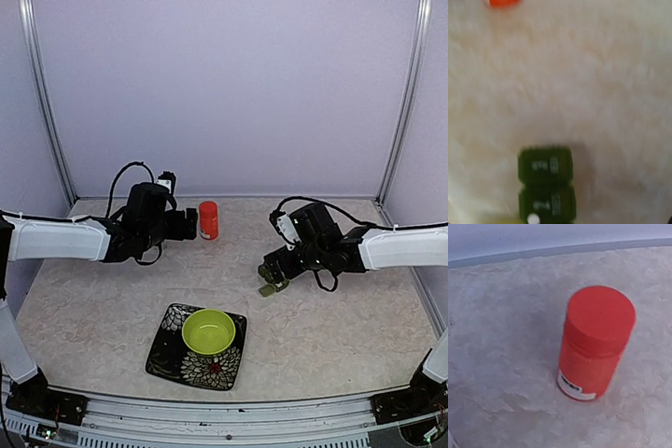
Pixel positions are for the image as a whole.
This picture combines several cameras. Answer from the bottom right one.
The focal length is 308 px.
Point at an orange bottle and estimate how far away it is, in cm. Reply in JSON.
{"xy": [593, 343], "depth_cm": 21.0}
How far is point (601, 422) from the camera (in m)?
0.272
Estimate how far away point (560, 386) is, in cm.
28.8
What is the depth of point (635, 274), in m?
0.408
